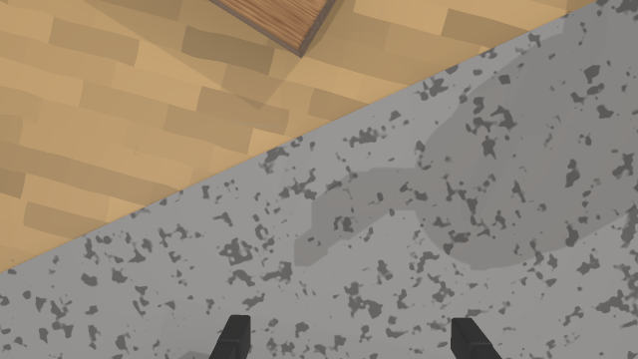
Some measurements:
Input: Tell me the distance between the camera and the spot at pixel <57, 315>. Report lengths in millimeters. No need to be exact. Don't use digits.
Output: Two hundred thirty-two millimetres
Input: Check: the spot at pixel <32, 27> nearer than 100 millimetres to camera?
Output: No
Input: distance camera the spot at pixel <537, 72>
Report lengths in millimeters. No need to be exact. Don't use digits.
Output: Two hundred thirteen millimetres
